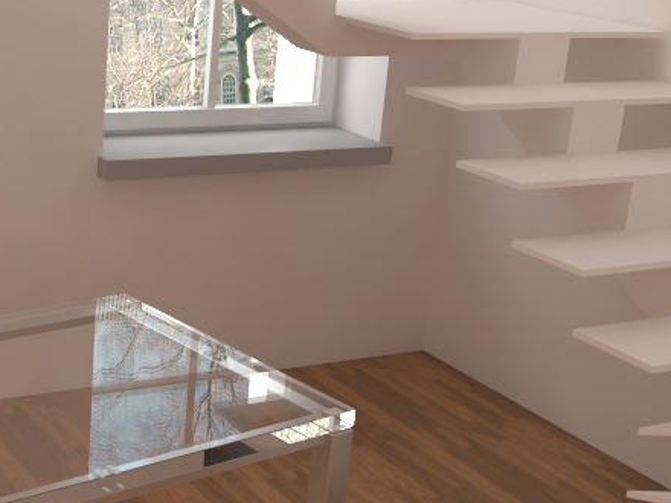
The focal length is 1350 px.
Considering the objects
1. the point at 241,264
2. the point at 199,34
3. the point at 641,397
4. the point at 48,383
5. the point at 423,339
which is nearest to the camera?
the point at 48,383

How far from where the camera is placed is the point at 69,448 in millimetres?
3227

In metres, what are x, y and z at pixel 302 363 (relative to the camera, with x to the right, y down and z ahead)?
(-0.15, 0.50, 6.01)

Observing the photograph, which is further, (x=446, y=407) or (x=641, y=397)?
(x=446, y=407)

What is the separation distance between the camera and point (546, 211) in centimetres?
563

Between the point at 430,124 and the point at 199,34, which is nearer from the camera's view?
the point at 430,124

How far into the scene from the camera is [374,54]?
16.2 feet

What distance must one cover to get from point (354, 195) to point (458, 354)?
883 millimetres

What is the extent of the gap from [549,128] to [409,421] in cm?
150

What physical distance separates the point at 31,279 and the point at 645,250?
2.32 metres

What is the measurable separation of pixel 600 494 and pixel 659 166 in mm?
1311

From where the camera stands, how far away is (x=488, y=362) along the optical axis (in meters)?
6.00

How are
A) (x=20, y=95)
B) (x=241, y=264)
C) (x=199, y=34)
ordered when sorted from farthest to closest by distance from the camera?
(x=199, y=34)
(x=241, y=264)
(x=20, y=95)

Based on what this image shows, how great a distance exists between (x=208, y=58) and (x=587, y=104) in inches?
72.3

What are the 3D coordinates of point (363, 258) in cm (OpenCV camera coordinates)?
(12, 3, 603)

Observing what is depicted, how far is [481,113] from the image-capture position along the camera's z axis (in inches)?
233

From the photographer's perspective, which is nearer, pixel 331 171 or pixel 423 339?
pixel 331 171

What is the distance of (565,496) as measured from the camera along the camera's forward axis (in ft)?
16.5

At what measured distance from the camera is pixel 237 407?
358cm

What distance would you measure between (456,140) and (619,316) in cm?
118

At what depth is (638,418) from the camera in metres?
5.29

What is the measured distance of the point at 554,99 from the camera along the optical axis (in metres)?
4.48

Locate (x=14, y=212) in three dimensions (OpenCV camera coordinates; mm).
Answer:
(-1214, -149, 5038)
